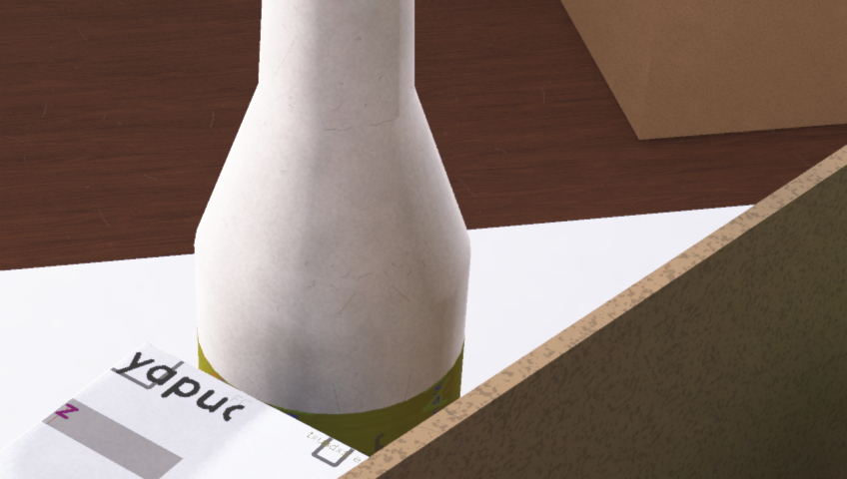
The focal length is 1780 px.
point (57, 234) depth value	1639 mm.
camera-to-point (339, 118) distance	349 mm.
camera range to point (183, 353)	567 mm.
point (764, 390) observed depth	385 mm.
